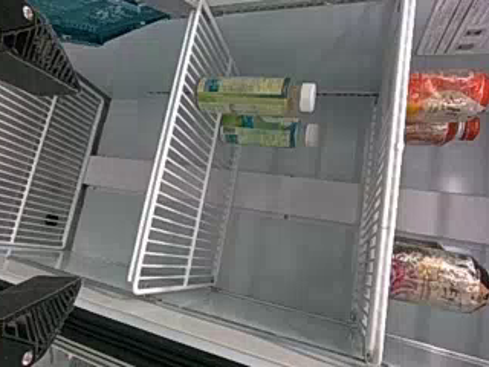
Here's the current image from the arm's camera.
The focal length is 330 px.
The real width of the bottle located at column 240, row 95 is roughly 51 mm.
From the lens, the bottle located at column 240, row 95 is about 493 mm away.
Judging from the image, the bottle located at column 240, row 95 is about 174 mm long.
